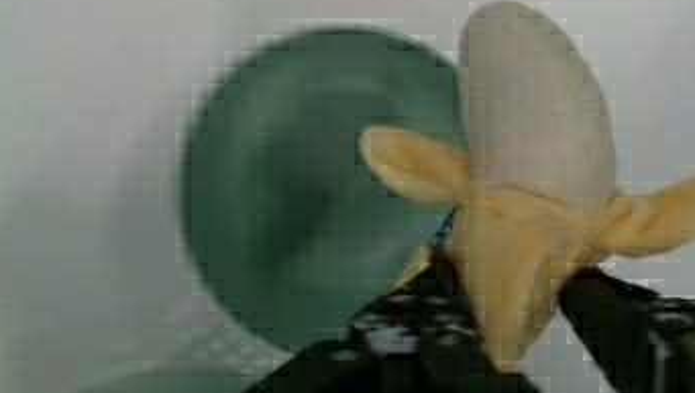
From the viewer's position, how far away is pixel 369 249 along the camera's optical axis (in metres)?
0.292

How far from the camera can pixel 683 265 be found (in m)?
0.296

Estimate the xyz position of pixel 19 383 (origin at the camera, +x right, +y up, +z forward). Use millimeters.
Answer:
(-151, -86, 304)

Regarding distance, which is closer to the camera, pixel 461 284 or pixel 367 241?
pixel 461 284

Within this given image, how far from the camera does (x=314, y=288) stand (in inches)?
11.63

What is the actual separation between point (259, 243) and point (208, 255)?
0.024 metres

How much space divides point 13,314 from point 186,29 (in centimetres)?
15.4

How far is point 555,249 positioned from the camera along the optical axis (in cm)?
14.6

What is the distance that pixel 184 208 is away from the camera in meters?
0.299

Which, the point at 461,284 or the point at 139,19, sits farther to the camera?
the point at 139,19

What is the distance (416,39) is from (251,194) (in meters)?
0.106

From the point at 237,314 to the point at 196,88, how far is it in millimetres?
107

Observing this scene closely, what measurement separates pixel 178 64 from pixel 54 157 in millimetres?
73

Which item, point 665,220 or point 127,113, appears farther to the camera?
point 127,113

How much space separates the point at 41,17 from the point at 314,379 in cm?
27.6

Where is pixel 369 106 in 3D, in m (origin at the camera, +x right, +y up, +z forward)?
(0.010, 0.042, 0.291)

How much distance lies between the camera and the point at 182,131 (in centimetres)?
29.9

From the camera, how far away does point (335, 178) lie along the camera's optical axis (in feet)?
0.963

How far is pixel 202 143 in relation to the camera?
11.73 inches

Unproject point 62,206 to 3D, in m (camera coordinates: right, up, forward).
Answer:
(-0.132, -0.005, 0.303)

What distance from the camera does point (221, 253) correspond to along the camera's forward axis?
0.300 m
